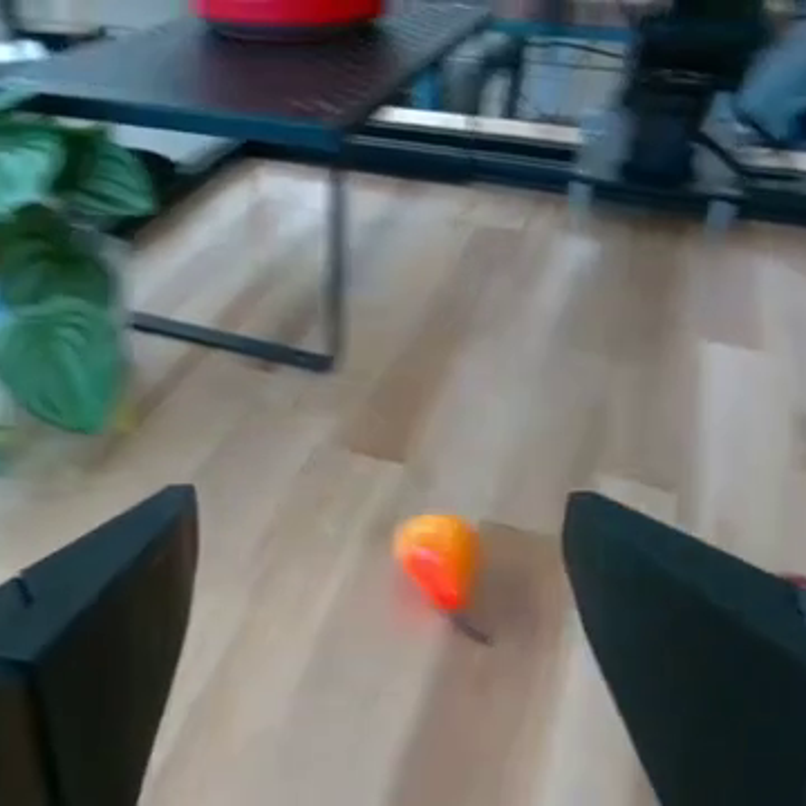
* **breadth of the small orange fruit:** 2.8 centimeters
* **measured depth of the small orange fruit:** 28.2 centimeters
